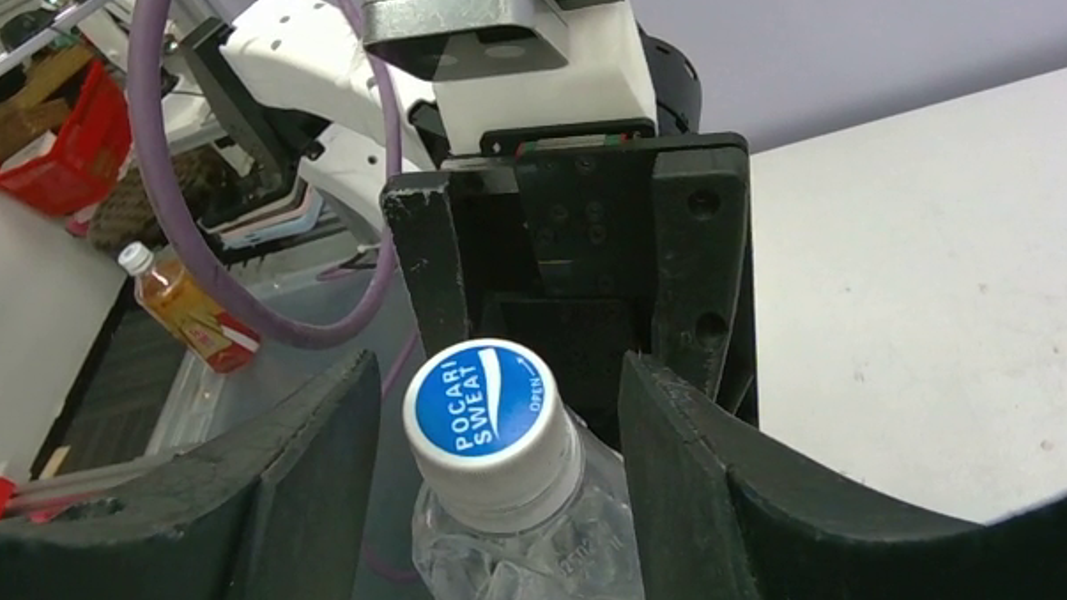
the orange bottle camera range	0.858 m
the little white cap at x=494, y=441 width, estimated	0.028 m
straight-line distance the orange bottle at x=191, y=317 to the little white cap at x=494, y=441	0.805 m
